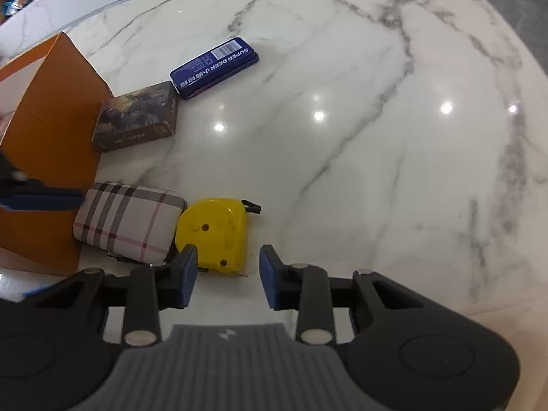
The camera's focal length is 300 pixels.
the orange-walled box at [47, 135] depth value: 22 cm
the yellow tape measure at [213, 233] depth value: 20 cm
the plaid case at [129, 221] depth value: 22 cm
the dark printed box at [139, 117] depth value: 27 cm
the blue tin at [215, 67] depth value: 29 cm
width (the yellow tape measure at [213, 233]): 5 cm
